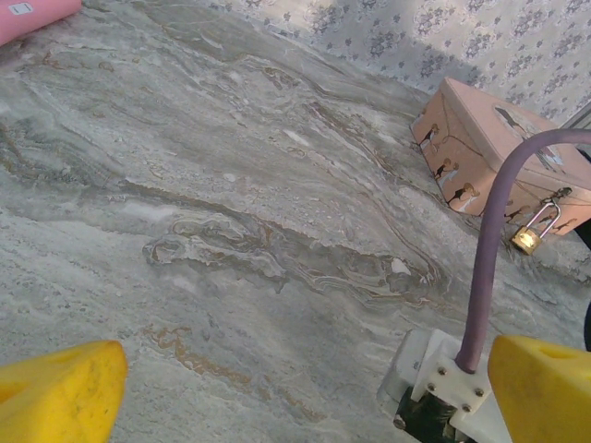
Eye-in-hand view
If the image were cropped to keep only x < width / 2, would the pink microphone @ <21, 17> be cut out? no
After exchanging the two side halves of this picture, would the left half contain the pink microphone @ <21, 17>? no
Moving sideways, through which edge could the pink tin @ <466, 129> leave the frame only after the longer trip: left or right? left
